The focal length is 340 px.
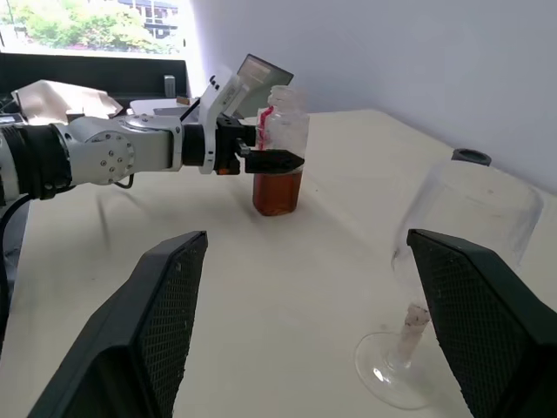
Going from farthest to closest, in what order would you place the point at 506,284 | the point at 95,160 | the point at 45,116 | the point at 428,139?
the point at 45,116 > the point at 428,139 > the point at 95,160 > the point at 506,284

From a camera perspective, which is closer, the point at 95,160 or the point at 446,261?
the point at 446,261

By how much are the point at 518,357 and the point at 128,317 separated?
70 mm

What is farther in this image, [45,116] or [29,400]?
[45,116]

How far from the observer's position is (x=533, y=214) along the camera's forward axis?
0.184m

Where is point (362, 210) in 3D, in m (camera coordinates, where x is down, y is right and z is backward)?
(0.002, 0.125, -0.485)

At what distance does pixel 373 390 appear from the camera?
263mm

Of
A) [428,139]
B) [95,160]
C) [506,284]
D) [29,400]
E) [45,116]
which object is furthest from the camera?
[45,116]

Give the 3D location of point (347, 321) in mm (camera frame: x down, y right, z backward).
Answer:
(105, 68, -316)

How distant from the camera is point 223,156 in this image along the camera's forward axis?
40.3 centimetres

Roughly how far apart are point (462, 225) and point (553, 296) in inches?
11.05

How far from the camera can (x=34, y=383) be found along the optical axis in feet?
0.821

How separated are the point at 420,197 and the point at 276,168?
0.711 ft

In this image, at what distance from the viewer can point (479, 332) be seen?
0.070m

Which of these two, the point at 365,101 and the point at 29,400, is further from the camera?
the point at 365,101

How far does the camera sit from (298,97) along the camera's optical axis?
0.394 metres

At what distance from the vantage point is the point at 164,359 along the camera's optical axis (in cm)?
6.7

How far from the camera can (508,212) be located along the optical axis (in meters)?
0.177

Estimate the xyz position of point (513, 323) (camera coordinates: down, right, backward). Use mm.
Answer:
(21, 43, -61)

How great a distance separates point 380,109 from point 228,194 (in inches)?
22.85

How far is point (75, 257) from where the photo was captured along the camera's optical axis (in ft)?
1.173

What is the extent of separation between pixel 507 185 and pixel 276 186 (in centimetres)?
26.8

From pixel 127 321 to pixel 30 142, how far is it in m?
0.318
